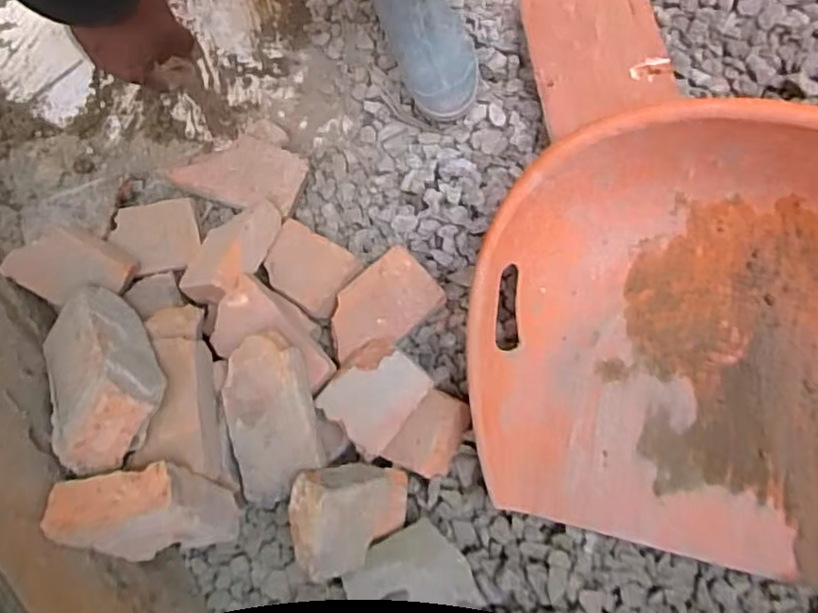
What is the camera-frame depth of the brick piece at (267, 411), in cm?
65.4
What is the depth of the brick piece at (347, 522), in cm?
65.3
